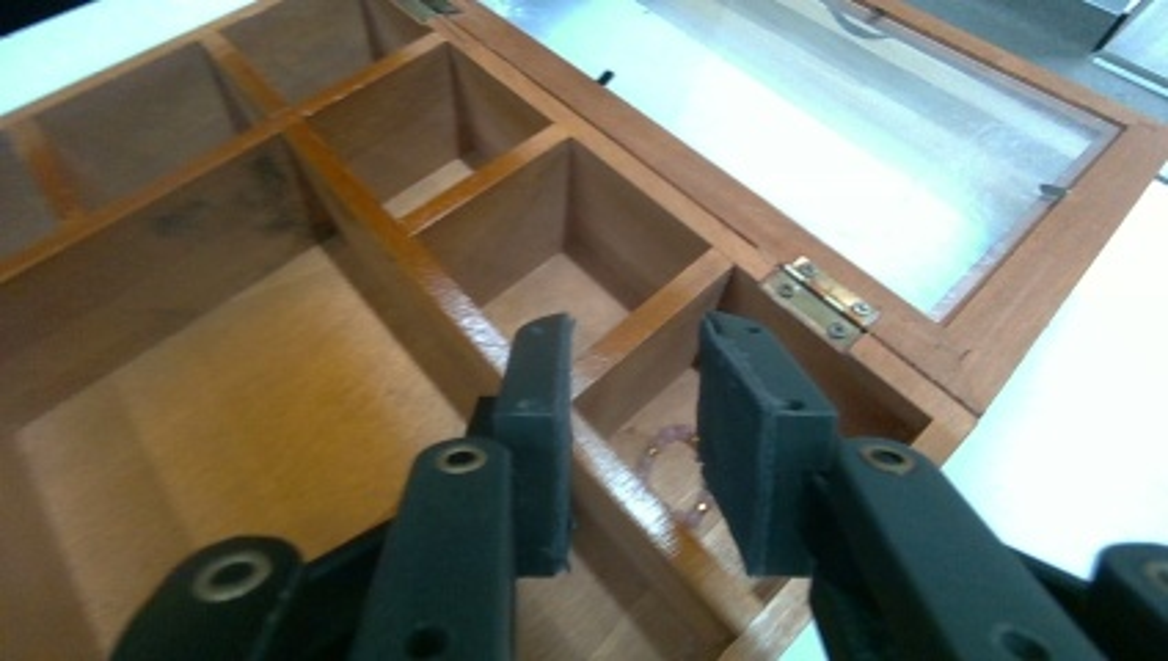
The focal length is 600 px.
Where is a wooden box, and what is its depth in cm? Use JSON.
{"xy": [345, 185], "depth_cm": 16.7}
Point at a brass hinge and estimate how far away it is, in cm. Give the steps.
Location: (805, 290)
Opposite edges: (777, 270), (861, 331)
Size in pixels = sqrt((861 - 777)**2 + (331 - 270)**2) = 104 px
True size ~ 2.5 cm
Distance = focal length * true size / size in pixels = 600 * 2.5 / 104 = 14.4 cm
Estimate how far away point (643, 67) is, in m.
0.267
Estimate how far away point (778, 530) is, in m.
0.077
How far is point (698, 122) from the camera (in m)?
0.252
